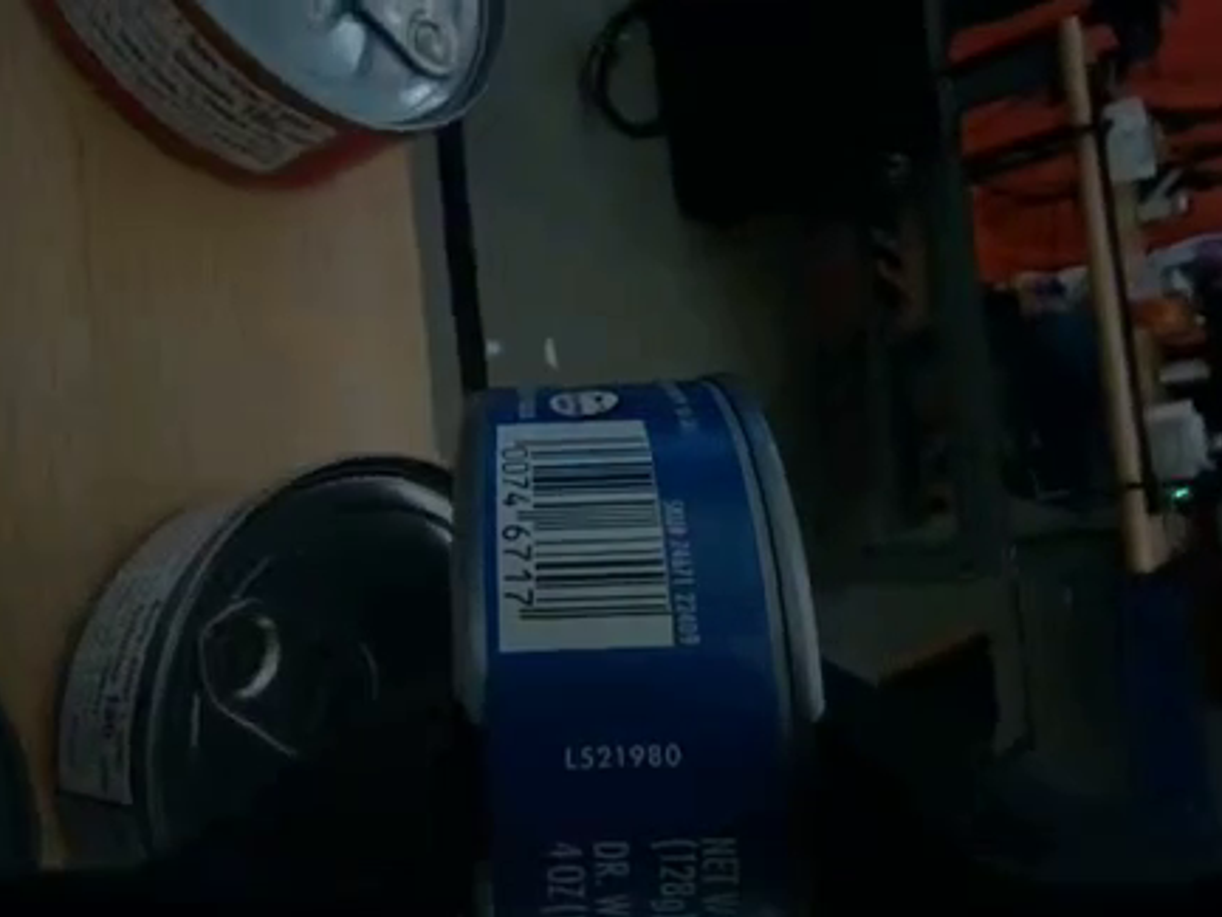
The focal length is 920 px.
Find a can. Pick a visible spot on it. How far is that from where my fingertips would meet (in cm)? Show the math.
Where the fingertips would meet: at (608, 668), depth ≈ 10.9 cm
Can: at (633, 591), depth ≈ 8.7 cm
Forward = object depth − fingertip depth = 8.7 − 10.9 = -2.2 cm
Right of the fingertips ≈ 0.0 cm
Down from the fingertips ≈ -1.1 cm
Total distance = √(forward² + right² + down²) = √((-2.2)² + 0.0² + (-1.1)²) = 2.5 cm
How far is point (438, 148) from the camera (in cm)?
168.4
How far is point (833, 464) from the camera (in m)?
2.911
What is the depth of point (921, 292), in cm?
271.3
